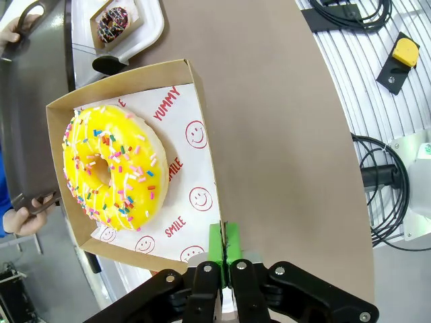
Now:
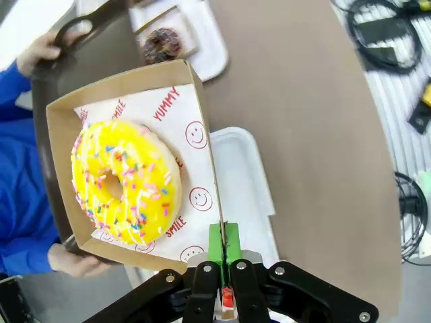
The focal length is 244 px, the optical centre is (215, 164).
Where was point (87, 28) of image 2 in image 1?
[41, 11]
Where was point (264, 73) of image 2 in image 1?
[200, 34]
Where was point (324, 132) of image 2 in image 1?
[260, 84]
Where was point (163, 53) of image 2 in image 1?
[113, 28]
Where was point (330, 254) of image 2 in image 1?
[278, 224]
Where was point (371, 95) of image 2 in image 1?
[314, 42]
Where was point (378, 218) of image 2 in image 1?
[333, 181]
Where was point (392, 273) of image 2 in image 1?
[361, 253]
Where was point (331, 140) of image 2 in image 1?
[269, 93]
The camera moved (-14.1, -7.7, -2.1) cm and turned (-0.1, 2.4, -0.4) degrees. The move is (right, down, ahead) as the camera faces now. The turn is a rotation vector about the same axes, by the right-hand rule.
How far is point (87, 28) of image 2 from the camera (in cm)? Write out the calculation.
Same point in image 1: (41, 11)
Lens distortion: too large to triangulate
Depth ~ 33.7 cm
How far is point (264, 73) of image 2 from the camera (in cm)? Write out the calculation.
Same point in image 1: (200, 34)
Lens distortion: too large to triangulate
Depth ~ 45.0 cm
